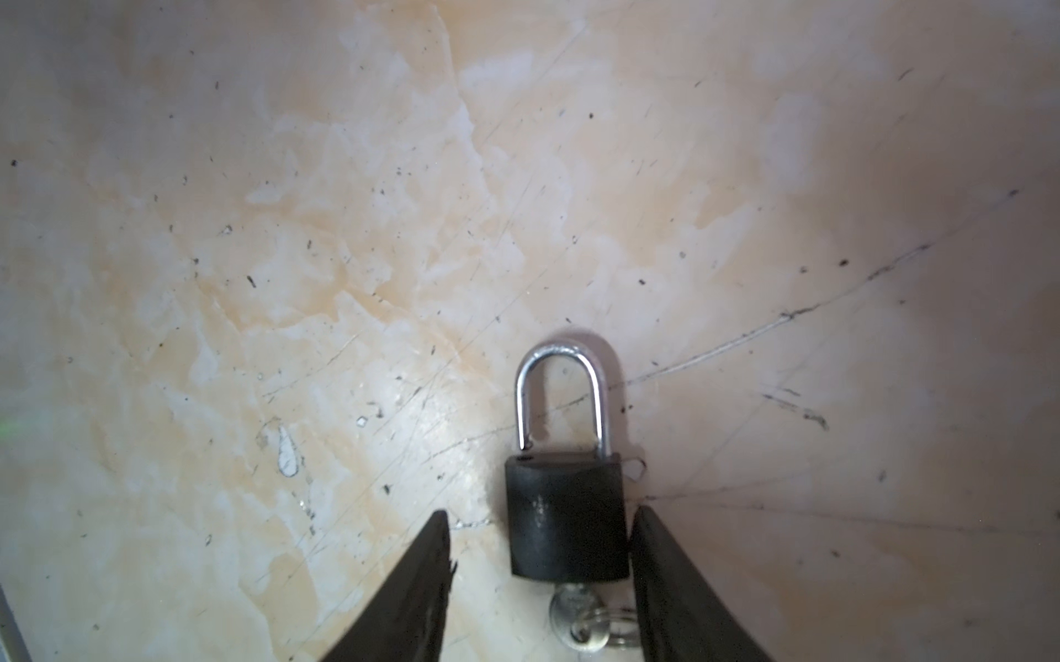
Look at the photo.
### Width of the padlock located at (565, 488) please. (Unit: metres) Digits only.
0.031

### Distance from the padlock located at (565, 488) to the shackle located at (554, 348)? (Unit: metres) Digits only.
0.035

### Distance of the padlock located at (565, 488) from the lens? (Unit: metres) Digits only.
0.095

